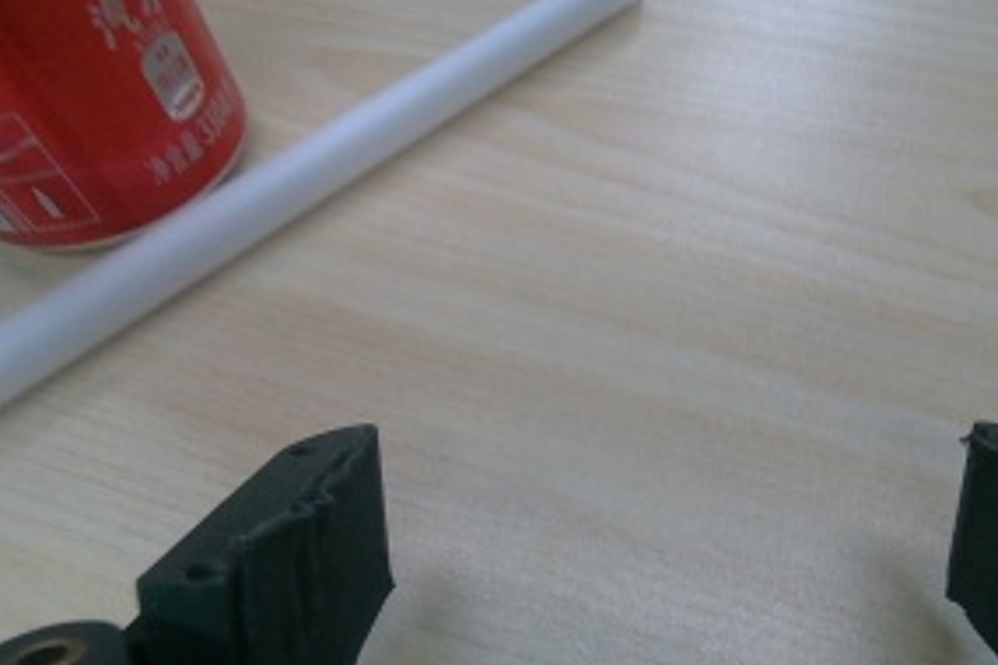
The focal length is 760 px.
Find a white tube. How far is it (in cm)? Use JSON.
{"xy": [8, 358], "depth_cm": 13.0}
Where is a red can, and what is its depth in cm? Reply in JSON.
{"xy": [50, 96], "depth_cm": 11.6}
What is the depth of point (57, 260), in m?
0.14
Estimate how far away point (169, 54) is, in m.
0.13
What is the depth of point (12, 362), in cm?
13.0
